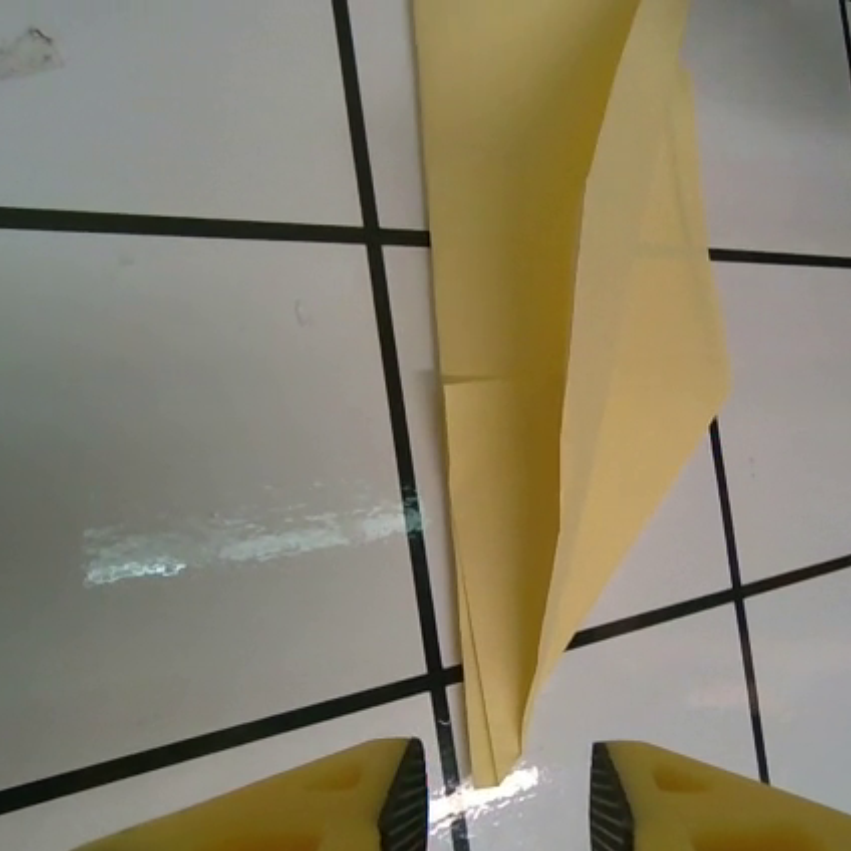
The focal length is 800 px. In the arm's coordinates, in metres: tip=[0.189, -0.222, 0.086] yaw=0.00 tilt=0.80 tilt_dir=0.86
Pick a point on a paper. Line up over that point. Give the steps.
Paper: pixel (585, 366)
Going straight down, the gripper lands at: (287, 695)
Offset right in the image ≈ 0.076 m
Offset up in the image ≈ 0.078 m
Image right, in the arm's axes = (cos(yaw), sin(yaw)) = (cos(0.00), sin(0.00)) = (1.000, 0.000)
Image up, in the arm's axes = (-sin(yaw), cos(yaw)) = (0.000, 1.000)
Move = offset right · image right + offset up · image up = 0.076 · (1.000, 0.000) + 0.078 · (0.000, 1.000) = (0.076, 0.078) m
Target = tip + move = (0.189, -0.222) + (0.076, 0.078) = (0.265, -0.144) m
Length of the move = √(0.076² + 0.078²) = 0.109 m
Already lined up (within 0.02 m)? 0.109 ≥ 0.02, so no
